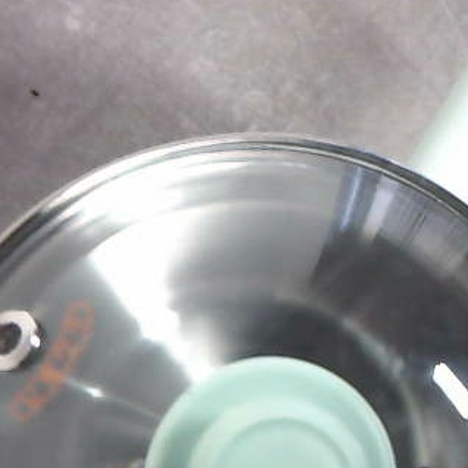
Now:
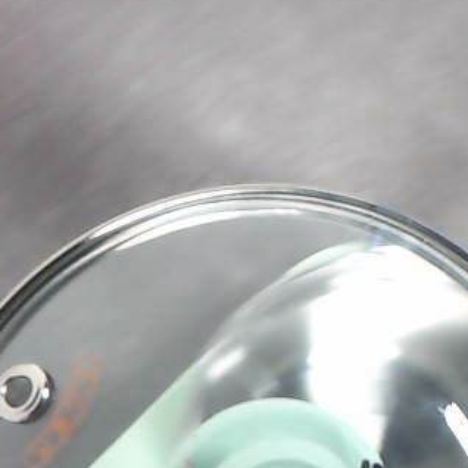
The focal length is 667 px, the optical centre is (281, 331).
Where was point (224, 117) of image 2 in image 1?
[64, 6]
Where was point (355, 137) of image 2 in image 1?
[236, 23]
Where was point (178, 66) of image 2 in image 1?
out of view
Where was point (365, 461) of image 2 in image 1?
moved
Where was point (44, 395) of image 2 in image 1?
moved
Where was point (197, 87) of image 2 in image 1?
out of view
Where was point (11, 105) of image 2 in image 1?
out of view
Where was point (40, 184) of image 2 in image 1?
out of view
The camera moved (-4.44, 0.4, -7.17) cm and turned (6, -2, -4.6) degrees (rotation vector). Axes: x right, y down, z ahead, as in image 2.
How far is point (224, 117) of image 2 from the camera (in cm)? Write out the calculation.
In image 1: (64, 6)
Lens distortion: small
Corrected for the turn = (64, 6) rotated by (-6, 2, 4.6) degrees = (121, 77)
Parallax in x = 121 - 224 = -103 px
Pixels from centre = 121 - 281 = -160 px
Depth = (focal length · move right - pixels from centre · move ahead) / parallax = (667 · (-4.44) - (-160) · (-7.17)) / (-103) = (-2961.48 - 1147.2) / (-103) = -4108.68 / (-103) = 39.9 cm
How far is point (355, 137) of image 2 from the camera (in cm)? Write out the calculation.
In image 1: (236, 23)
Lens distortion: small
Corrected for the turn = (236, 23) rotated by (-6, 2, 4.6) degrees = (282, 103)
Parallax in x = 282 - 355 = -73 px
Pixels from centre = 282 - 281 = 1 px
Depth = (focal length · move right - pixels from centre · move ahead) / parallax = (667 · (-4.44) - 1 · (-7.17)) / (-73) = (-2961.48 - (-7.17)) / (-73) = -2954.31 / (-73) = 40.5 cm
